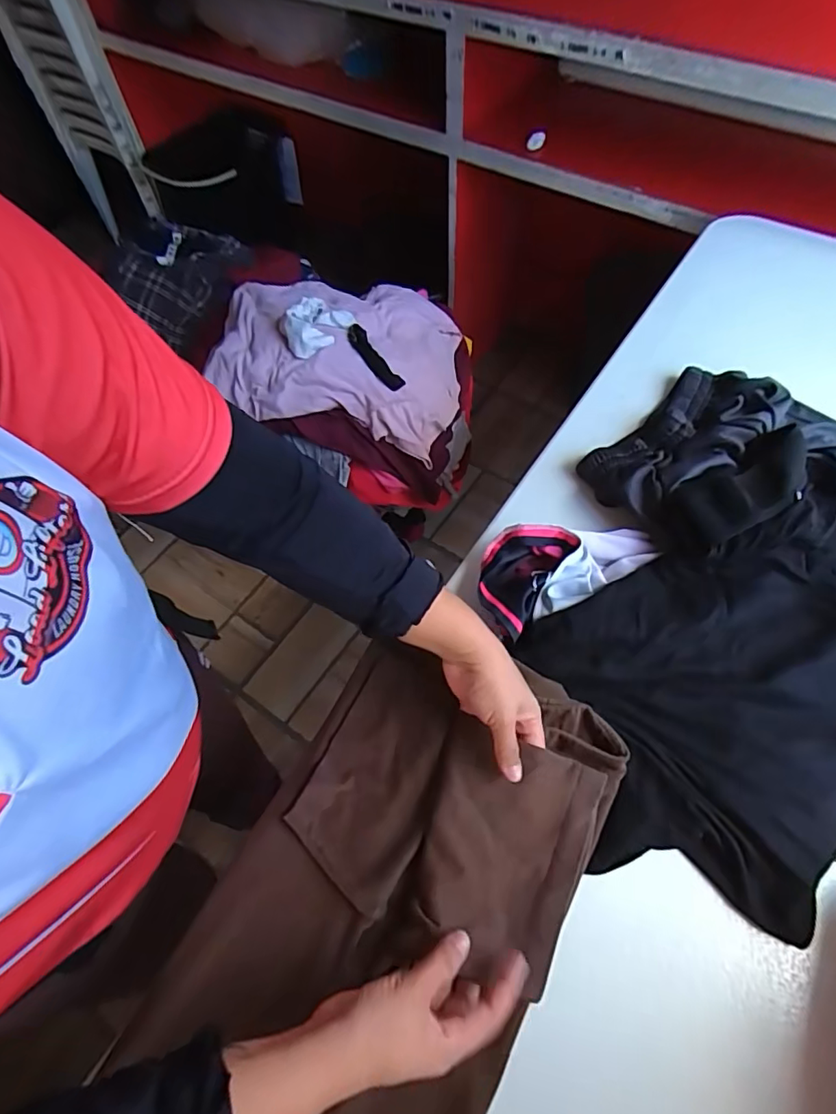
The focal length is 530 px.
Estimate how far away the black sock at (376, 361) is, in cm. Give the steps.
Endpoints: (349, 327), (398, 390)
Physical span: about 15.1 cm
Span in the image = sqrt((398 - 349)^2 + (390 - 327)^2) = 80 px
Distance from the camera = focal length * physical span / span in the image = 530 * 15.1 / 80 = 100.0 cm
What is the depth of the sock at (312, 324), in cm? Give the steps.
Endpoints: (292, 354), (352, 313)
Physical span: about 13.3 cm
Span in the image = sqrt((352 - 292)^2 + (354 - 313)^2) = 73 px
Distance from the camera = focal length * physical span / span in the image = 530 * 13.3 / 73 = 96.6 cm
